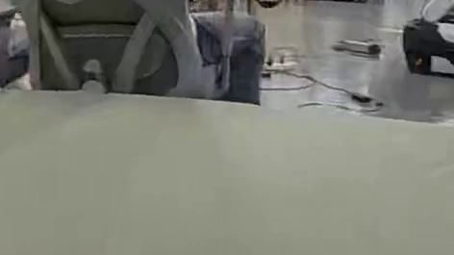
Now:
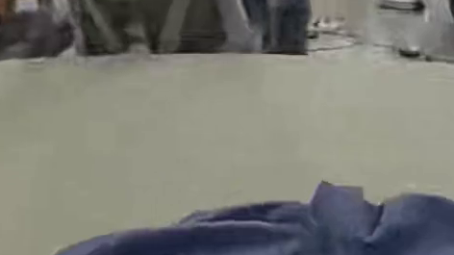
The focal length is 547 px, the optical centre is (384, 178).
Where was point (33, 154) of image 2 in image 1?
out of view
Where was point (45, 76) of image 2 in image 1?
out of view
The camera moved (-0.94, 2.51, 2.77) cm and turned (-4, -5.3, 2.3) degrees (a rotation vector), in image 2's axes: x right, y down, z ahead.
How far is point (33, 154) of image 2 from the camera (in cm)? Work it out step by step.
In image 1: out of view, so can't triangulate
Depth: about 65.1 cm
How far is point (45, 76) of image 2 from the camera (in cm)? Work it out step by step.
In image 1: out of view, so can't triangulate
Depth: about 101.0 cm
